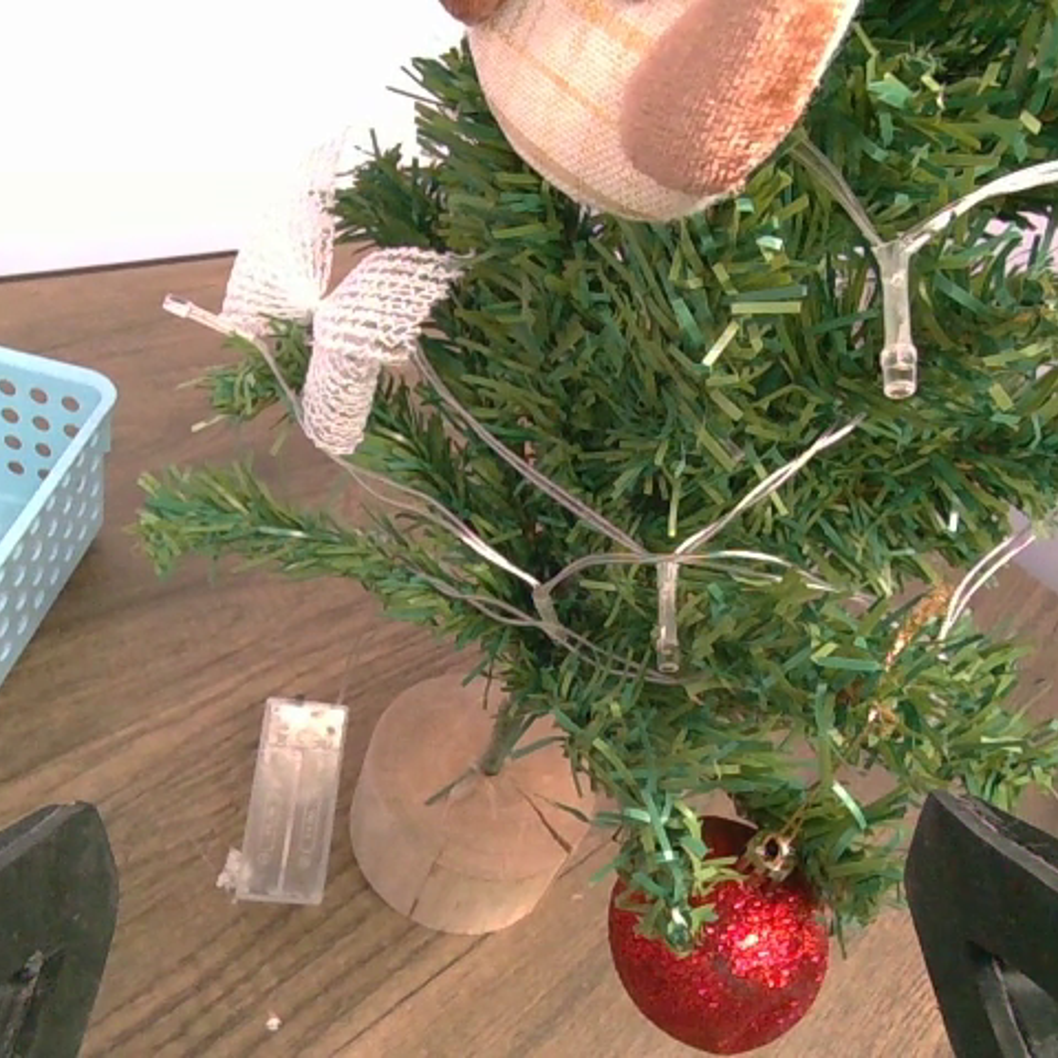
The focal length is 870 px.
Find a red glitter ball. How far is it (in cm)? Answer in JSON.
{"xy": [730, 997], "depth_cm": 17.5}
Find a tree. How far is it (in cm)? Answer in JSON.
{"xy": [657, 364], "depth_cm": 16.2}
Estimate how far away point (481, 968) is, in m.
0.340
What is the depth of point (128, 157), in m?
0.615
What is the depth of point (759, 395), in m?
0.181
